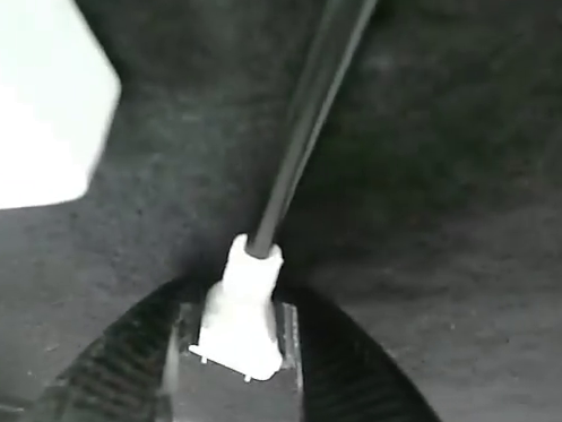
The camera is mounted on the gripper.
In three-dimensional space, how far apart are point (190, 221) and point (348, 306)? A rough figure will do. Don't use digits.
Two inches.
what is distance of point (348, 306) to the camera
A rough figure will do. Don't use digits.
Five inches.
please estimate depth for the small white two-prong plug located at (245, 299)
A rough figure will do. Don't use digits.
Four inches.
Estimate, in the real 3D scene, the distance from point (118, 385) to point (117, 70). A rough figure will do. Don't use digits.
Two inches.
